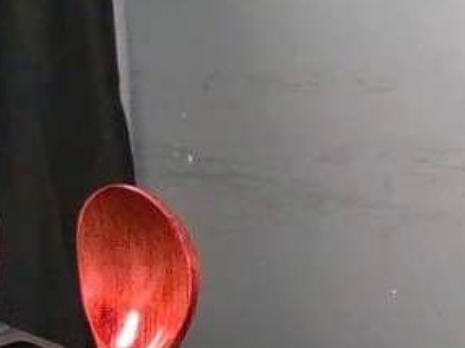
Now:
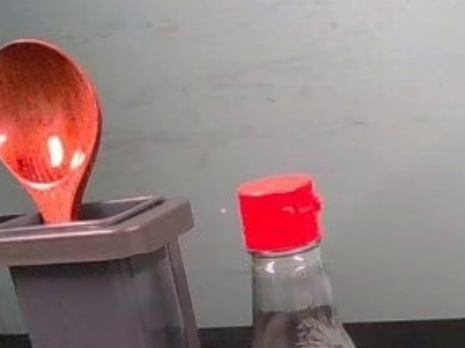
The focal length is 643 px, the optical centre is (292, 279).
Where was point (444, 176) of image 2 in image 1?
out of view
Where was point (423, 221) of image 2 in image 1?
out of view
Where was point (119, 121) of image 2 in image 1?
[309, 173]
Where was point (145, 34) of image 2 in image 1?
[355, 91]
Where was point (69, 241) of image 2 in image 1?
out of view
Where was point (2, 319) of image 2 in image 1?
hidden
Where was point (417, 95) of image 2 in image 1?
out of view
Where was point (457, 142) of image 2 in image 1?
out of view
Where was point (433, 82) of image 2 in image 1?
out of view
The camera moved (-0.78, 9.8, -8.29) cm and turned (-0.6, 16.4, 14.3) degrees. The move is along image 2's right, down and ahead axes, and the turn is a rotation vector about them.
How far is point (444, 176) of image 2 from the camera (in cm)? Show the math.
Match in image 1: out of view, so can't triangulate
Estimated depth ≈ 80.3 cm
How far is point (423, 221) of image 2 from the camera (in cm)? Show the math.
Match in image 1: out of view, so can't triangulate
Estimated depth ≈ 83.1 cm
